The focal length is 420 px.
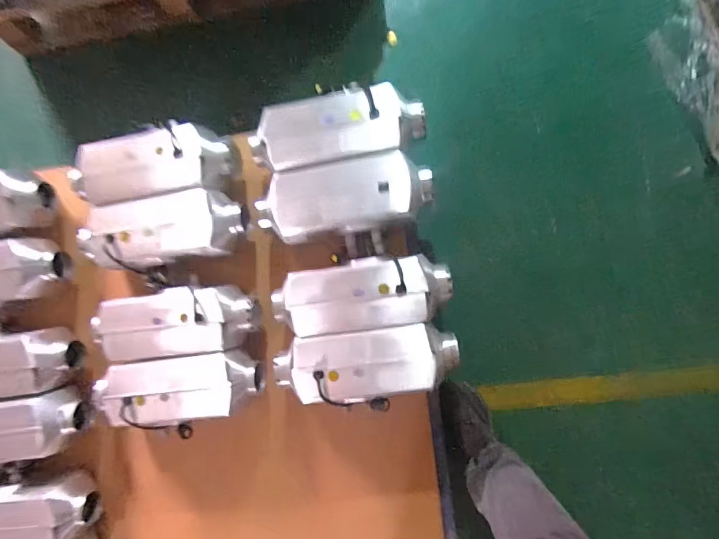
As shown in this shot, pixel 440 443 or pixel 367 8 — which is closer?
pixel 440 443

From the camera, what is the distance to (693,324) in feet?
3.569

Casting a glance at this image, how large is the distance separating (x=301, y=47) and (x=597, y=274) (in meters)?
1.087

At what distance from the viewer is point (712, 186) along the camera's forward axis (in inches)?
42.52

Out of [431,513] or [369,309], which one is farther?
[431,513]

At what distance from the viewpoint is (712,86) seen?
1061mm

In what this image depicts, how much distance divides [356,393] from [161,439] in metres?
0.565

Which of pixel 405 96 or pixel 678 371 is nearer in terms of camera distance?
pixel 678 371

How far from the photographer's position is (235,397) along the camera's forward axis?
0.911m

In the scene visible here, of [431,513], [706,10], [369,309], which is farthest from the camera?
[706,10]

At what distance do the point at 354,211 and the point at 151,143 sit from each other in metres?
0.489

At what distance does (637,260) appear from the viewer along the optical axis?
1.150 metres

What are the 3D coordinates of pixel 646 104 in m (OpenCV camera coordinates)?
(0.747, -0.431, 1.119)

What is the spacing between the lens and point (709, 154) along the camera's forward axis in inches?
42.08

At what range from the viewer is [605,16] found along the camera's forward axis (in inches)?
45.51

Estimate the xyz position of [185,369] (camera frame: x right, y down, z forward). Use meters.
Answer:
(-0.383, 0.219, 0.926)

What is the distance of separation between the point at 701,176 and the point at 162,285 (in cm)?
133.9

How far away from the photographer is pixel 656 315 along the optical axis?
1135mm

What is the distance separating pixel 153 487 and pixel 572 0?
5.605 ft

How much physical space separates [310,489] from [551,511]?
56.2 centimetres

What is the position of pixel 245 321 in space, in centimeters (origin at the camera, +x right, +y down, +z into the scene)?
(-25.1, 11.4, 92.6)

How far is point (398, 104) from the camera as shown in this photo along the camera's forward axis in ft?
2.914

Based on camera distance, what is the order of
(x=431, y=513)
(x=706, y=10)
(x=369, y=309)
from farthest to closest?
1. (x=706, y=10)
2. (x=431, y=513)
3. (x=369, y=309)
